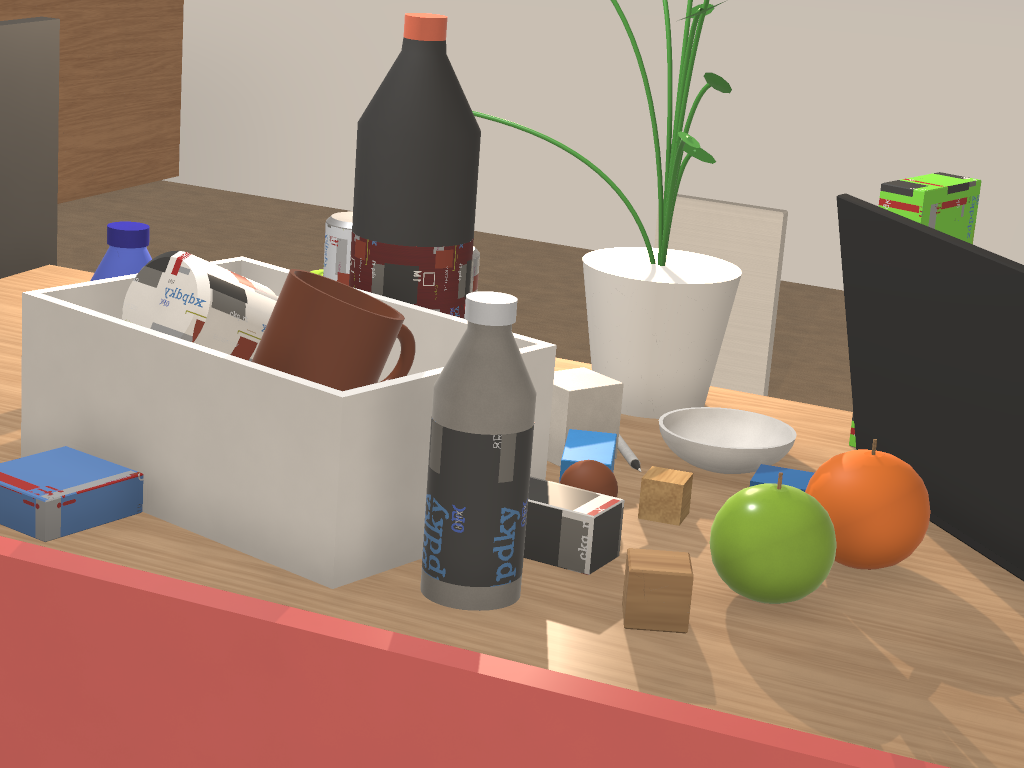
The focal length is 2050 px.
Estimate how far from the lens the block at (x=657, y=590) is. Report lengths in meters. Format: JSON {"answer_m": 1.19}
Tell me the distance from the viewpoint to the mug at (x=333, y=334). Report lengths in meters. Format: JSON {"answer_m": 1.27}
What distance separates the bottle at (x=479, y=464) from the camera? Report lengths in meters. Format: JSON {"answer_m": 1.19}
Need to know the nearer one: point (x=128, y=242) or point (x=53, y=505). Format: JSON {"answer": "point (x=53, y=505)"}
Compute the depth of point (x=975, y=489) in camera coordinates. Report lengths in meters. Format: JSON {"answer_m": 1.36}
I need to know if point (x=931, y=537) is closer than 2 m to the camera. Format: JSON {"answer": true}
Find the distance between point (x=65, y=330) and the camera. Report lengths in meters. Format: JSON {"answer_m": 1.35}
